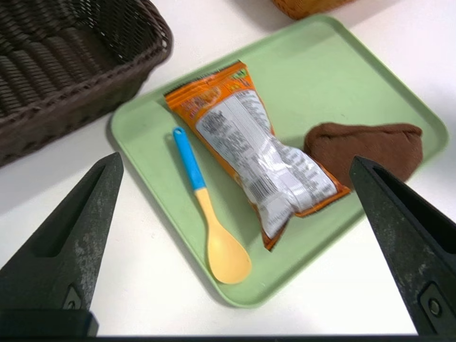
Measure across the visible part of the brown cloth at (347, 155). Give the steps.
Physical size ≈ 12.3 cm
Endpoints: (308, 155), (421, 156)
Size in pixels = √((421 - 308)² + (156 - 155)²) = 113 px
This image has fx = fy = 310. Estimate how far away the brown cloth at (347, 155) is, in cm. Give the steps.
Depth = focal length × physical size / size in pixels = 310 × 12.3 / 113 = 33.7 cm
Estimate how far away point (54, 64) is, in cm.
37.1
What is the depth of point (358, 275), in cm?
33.1
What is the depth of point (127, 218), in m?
0.324
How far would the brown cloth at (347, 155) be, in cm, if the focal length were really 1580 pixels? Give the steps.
Depth = focal length × physical size / size in pixels = 1580 × 12.3 / 113 = 172.0 cm
